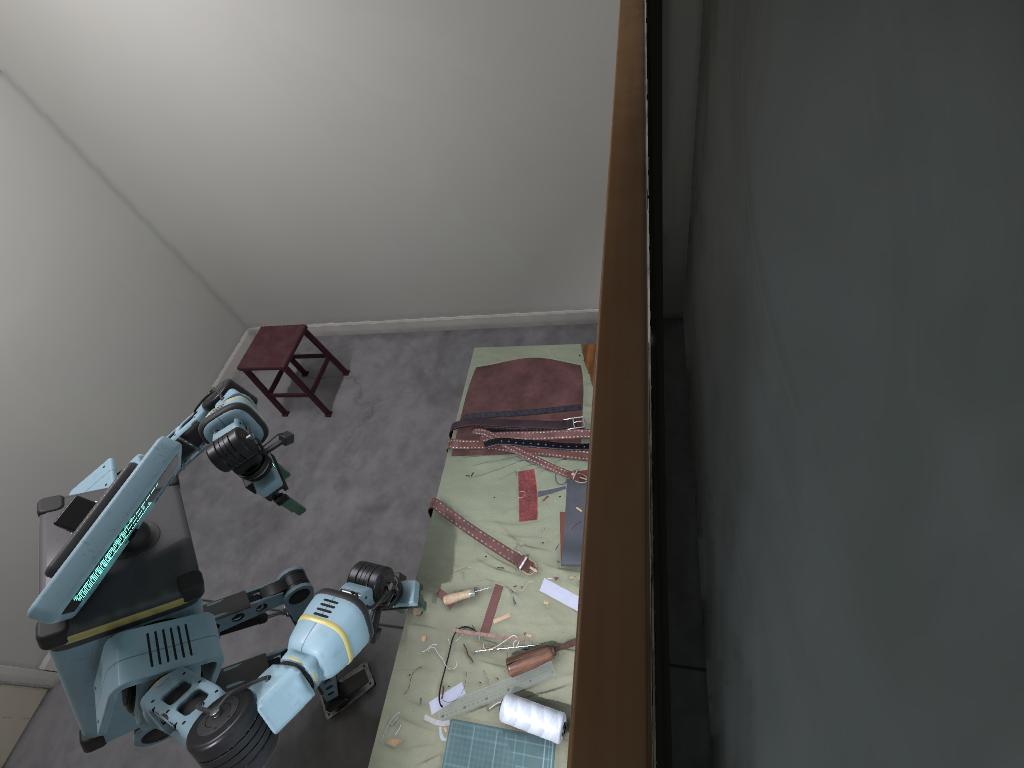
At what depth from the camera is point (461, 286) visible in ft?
8.22

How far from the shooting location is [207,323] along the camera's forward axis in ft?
9.19

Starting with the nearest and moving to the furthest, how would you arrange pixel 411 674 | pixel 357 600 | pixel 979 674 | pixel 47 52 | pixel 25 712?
pixel 979 674 < pixel 357 600 < pixel 411 674 < pixel 47 52 < pixel 25 712

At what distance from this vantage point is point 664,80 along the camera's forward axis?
5.239ft

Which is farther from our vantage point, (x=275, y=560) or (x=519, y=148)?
(x=275, y=560)

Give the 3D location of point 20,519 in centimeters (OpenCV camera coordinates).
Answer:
(-198.1, 54.6, 196.2)

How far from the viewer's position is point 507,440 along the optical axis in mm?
1388

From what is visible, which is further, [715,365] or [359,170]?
[359,170]

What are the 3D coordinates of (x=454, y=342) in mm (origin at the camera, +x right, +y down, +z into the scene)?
(-321, -232, 2717)

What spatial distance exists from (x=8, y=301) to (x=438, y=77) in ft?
6.26

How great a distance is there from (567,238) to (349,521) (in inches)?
63.08

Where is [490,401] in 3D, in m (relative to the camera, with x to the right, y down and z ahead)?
(-0.066, 0.054, 1.498)

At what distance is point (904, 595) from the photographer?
0.32m

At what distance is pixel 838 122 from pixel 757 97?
381mm

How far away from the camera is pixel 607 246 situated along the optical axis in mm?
259

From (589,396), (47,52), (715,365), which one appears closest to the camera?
(715,365)

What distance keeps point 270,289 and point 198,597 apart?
214.8cm

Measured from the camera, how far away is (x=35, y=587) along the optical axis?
2.01 metres

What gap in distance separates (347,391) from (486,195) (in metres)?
1.32

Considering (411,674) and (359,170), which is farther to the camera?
(359,170)

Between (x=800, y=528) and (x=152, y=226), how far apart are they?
306.6cm

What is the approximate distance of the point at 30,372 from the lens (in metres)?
2.00

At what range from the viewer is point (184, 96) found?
6.212ft
